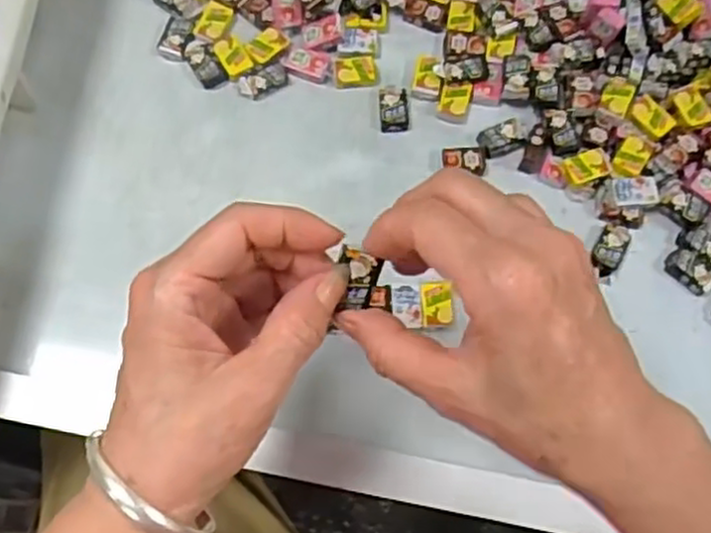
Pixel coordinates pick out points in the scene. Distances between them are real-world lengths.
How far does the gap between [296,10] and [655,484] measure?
1.124ft

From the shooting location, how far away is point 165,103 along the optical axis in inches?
18.07

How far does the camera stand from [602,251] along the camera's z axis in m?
0.436

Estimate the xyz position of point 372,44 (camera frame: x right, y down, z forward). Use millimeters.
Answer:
(10, -139, 468)

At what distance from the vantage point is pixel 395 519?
39.01 inches

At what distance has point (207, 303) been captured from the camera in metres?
0.266

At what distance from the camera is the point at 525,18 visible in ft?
1.543

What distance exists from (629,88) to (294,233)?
0.279m

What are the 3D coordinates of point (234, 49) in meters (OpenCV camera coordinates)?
(-0.075, -0.135, 0.464)

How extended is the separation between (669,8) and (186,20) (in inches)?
11.76

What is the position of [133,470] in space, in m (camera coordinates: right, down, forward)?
(-0.074, 0.068, 0.246)

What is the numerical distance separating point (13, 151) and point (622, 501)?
1.247ft

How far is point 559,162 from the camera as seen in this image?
44.9 cm

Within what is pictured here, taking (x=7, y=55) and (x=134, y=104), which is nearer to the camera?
(x=7, y=55)

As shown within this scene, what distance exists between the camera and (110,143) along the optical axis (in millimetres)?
450

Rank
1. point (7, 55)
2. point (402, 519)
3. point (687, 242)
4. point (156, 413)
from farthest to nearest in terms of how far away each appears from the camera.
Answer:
point (402, 519)
point (687, 242)
point (7, 55)
point (156, 413)

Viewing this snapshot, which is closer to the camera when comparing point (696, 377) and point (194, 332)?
point (194, 332)

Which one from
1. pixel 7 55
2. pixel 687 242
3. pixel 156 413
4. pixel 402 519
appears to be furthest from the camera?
pixel 402 519

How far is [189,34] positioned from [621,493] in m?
0.365

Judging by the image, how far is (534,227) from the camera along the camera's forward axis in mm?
257

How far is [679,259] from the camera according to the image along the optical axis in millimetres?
438

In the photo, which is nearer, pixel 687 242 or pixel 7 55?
pixel 7 55

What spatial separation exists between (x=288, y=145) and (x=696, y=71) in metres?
0.253
